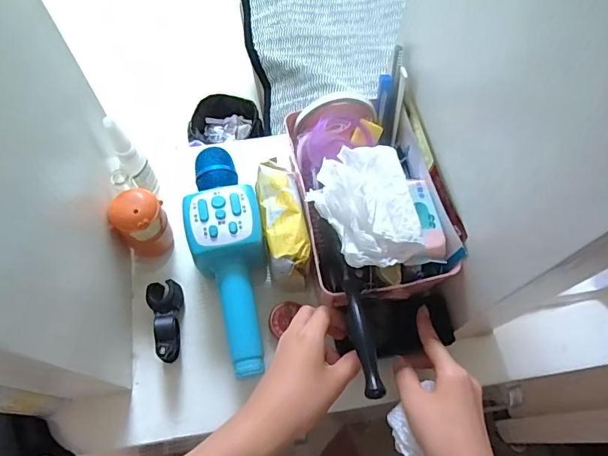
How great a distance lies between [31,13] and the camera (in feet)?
1.15

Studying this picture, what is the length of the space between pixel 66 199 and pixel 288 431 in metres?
0.35

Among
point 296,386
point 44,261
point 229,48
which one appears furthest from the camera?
point 229,48

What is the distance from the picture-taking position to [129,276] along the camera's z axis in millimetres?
472

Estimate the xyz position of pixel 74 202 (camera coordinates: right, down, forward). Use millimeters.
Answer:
(-262, -29, 495)

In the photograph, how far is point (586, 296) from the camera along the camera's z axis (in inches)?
18.96

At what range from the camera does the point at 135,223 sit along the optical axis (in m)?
0.42

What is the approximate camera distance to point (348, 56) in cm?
131.3

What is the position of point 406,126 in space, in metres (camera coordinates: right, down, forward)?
(0.101, -0.100, 0.443)

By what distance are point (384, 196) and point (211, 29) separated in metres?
2.41

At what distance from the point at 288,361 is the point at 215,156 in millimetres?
248

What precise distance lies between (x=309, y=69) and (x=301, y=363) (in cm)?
101.4

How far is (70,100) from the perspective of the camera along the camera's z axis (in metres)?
0.43

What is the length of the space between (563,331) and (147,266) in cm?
44.7

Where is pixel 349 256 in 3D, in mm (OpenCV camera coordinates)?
(35, 22, 350)

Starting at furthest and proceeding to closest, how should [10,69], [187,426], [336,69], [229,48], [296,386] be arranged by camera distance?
1. [229,48]
2. [336,69]
3. [187,426]
4. [10,69]
5. [296,386]

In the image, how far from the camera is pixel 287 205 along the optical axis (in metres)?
0.43

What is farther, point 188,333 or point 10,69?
point 188,333

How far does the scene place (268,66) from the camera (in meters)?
1.22

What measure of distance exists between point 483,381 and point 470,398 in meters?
0.11

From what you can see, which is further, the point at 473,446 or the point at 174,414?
the point at 174,414

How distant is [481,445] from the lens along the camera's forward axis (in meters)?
0.34

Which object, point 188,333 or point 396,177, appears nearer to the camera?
point 396,177
